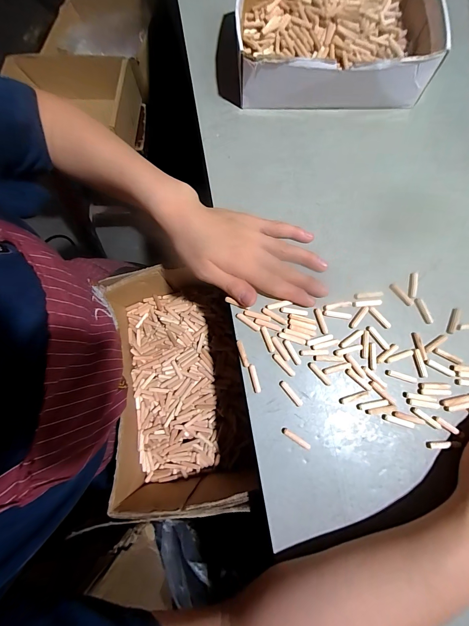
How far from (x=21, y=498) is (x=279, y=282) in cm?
27.9

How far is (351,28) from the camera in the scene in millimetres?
380

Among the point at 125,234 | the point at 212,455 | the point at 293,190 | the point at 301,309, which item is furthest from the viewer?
the point at 125,234

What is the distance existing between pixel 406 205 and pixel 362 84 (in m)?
0.157

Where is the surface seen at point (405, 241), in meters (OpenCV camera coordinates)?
(0.206, -0.087, 0.343)

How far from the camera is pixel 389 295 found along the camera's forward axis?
12.75 inches

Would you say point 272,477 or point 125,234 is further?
point 125,234

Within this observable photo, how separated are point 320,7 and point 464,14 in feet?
0.774

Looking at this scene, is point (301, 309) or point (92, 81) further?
point (92, 81)

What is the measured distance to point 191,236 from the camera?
30.4 centimetres

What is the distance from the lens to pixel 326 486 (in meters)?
0.280

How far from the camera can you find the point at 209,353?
416 mm

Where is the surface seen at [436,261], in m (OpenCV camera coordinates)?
(0.236, -0.060, 0.333)

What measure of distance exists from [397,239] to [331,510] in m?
0.305

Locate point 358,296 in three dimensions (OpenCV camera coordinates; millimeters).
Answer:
(141, -18, 323)

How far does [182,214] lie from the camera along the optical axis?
313mm

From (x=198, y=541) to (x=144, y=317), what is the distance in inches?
19.53

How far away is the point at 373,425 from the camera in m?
0.292

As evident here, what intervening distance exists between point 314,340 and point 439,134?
33.1 cm

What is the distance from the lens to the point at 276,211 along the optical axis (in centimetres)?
35.5

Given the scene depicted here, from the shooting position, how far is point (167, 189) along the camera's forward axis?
319mm

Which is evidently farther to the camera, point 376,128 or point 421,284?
point 376,128

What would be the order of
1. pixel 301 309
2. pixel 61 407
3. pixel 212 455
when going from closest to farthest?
pixel 61 407, pixel 301 309, pixel 212 455
